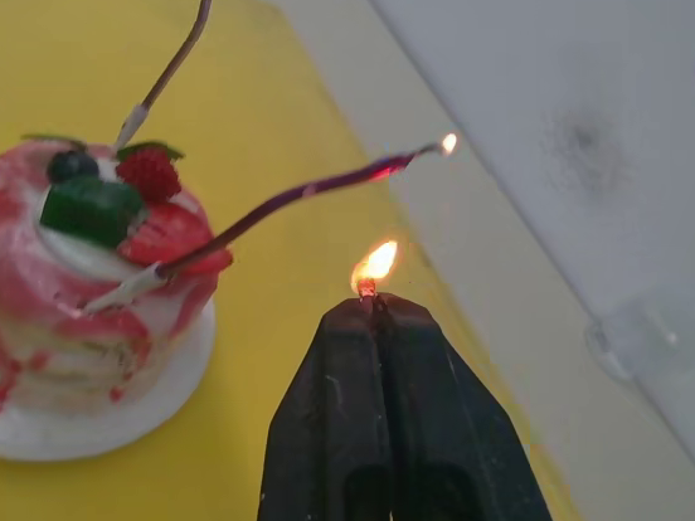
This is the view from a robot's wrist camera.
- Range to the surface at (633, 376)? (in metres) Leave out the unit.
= 0.505
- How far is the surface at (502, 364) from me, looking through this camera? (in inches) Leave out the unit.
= 15.9
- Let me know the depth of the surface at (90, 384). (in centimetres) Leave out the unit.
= 16.4
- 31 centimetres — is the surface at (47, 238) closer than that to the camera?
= yes
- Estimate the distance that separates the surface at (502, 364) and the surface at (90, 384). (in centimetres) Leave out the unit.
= 32.6
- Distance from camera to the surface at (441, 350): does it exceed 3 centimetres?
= yes
